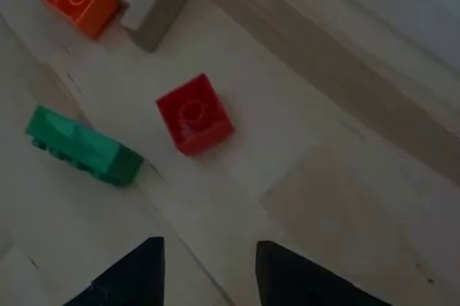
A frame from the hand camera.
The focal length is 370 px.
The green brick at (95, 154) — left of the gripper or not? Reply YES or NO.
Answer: YES.
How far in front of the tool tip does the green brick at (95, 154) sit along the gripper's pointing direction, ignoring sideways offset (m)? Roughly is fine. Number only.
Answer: 0.10
